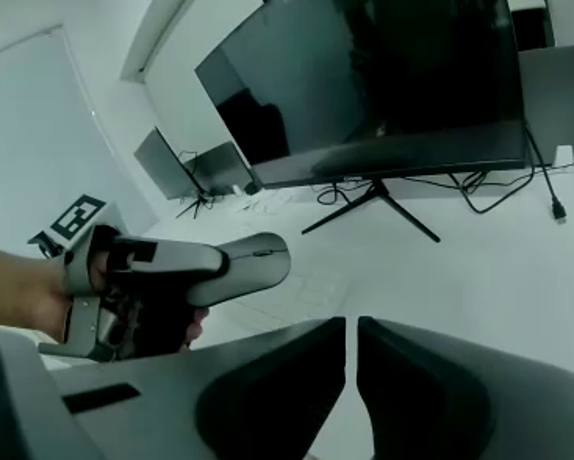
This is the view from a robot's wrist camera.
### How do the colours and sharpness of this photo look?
The photo is a little soft, with a muted greenish tint.

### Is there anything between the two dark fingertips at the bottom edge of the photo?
No, those fingertips are nearly closed with nothing held between them.

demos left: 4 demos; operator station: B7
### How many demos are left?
4 demos

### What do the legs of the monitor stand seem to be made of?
Black metal or plastic

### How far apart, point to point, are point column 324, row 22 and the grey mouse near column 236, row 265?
328 mm

